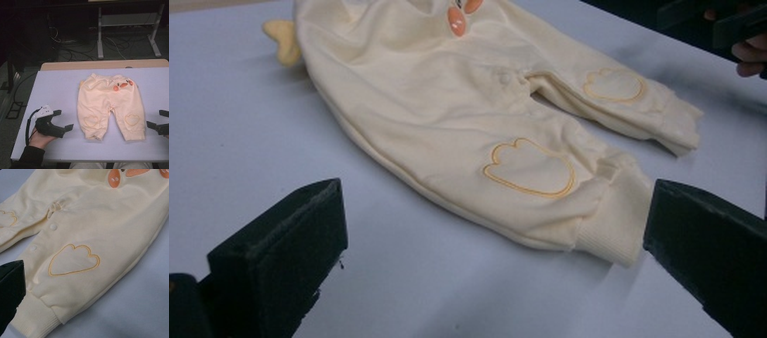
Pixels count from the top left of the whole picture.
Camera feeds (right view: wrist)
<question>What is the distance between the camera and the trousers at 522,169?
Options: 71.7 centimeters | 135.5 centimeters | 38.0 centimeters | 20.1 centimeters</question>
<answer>20.1 centimeters</answer>
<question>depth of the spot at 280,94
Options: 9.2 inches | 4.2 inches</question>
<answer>9.2 inches</answer>
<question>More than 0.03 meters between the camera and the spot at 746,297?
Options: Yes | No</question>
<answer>Yes</answer>
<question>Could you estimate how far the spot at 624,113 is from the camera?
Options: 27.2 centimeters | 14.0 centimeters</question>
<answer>27.2 centimeters</answer>
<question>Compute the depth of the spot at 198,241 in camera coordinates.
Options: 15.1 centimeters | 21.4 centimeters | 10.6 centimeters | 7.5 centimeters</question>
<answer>15.1 centimeters</answer>
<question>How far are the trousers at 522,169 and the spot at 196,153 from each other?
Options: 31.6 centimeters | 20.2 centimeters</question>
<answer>20.2 centimeters</answer>
